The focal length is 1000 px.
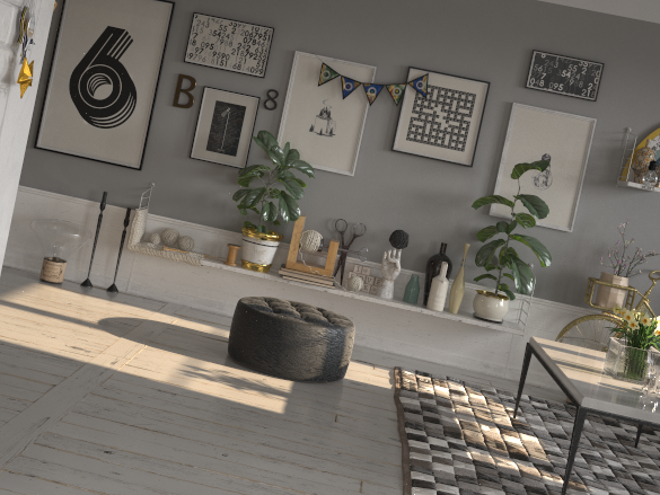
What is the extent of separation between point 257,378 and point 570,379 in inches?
68.0

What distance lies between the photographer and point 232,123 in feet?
23.2

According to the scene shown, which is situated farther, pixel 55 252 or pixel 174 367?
pixel 55 252

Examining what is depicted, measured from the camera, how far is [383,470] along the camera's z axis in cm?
448

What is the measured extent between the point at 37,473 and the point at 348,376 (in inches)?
111

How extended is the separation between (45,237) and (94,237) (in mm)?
494

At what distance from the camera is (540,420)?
19.7ft

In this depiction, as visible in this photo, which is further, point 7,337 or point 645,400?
point 7,337

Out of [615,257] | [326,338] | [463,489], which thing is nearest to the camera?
[463,489]

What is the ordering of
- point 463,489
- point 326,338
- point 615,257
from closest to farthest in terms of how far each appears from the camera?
point 463,489
point 326,338
point 615,257

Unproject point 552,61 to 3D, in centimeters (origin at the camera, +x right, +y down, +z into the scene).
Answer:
(154, -129, 692)

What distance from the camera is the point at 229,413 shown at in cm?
481

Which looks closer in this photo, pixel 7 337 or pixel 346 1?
pixel 7 337

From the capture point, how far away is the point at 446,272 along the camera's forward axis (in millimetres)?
6806

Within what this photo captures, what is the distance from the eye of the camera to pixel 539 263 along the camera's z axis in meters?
7.08

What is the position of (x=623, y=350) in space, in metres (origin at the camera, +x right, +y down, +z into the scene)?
(1.42, 0.49, 4.99)

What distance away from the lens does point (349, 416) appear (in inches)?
206

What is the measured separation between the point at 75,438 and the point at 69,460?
10.2 inches

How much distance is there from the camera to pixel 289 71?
7025 millimetres

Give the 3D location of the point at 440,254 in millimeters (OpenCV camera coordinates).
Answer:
(761, 42, 6974)

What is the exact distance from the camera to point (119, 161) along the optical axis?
23.3 feet

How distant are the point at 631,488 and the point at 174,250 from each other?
3.34 m

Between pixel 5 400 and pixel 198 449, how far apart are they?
0.86 m
